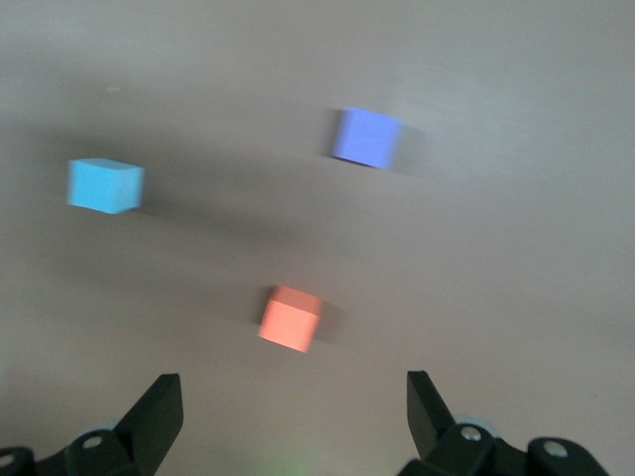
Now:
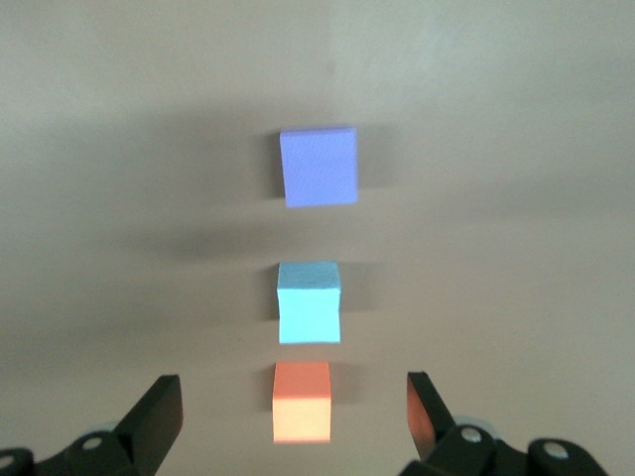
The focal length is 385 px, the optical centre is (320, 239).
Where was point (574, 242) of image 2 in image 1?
[529, 264]
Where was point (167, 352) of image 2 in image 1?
[204, 246]
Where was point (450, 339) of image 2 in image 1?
[417, 312]
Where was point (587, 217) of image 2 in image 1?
[543, 248]
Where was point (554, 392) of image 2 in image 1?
[484, 388]
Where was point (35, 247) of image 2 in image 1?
[149, 134]
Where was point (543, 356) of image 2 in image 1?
[483, 353]
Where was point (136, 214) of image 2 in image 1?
[228, 134]
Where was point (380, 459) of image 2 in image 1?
[329, 401]
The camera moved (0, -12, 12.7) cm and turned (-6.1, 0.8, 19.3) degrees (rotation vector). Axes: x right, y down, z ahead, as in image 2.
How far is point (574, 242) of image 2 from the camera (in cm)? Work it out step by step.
Same point in image 1: (529, 264)
Lens distortion: small
Without the rotation = (529, 264) rotated by (6.1, -0.8, -19.3) degrees = (514, 154)
Parallax in y = 154 - 242 = -88 px
Pixels from centre = 154 - 239 = -85 px
Depth = (focal length · move down - pixels from centre · move ahead) / parallax = (385 · (-12) - (-85) · 12.7) / (-88) = (-4620 - (-1079.5)) / (-88) = -3540.5 / (-88) = 40.2 cm
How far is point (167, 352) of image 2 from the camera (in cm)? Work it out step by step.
Same point in image 1: (204, 246)
Lens distortion: small
Without the rotation = (204, 246) rotated by (6.1, -0.8, -19.3) degrees = (200, 245)
Parallax in y = 245 - 352 = -107 px
Pixels from centre = 245 - 239 = 6 px
Depth = (focal length · move down - pixels from centre · move ahead) / parallax = (385 · (-12) - 6 · 12.7) / (-107) = (-4620 - 76.2) / (-107) = -4696.2 / (-107) = 43.9 cm
